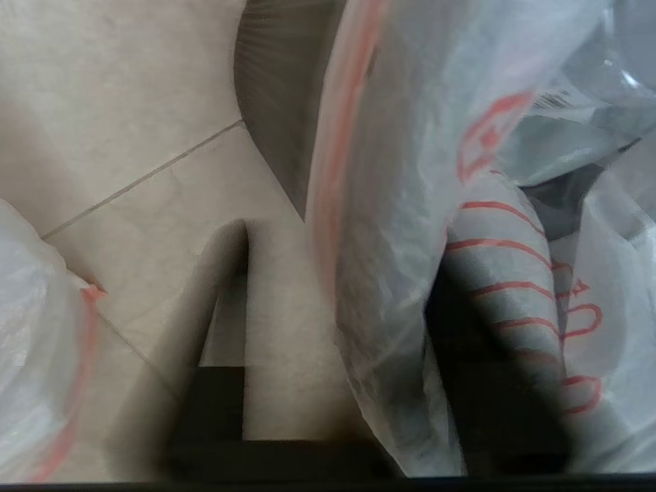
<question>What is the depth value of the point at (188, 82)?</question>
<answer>About 32.7 centimetres from the camera.</answer>
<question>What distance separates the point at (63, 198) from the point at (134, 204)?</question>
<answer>5.1 centimetres</answer>
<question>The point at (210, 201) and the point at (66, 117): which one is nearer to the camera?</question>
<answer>It looks like the point at (66, 117) is nearer.</answer>
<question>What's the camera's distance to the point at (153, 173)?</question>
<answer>I'd estimate 33.7 centimetres.</answer>
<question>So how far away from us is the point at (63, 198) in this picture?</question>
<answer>Depth: 31.7 centimetres.</answer>
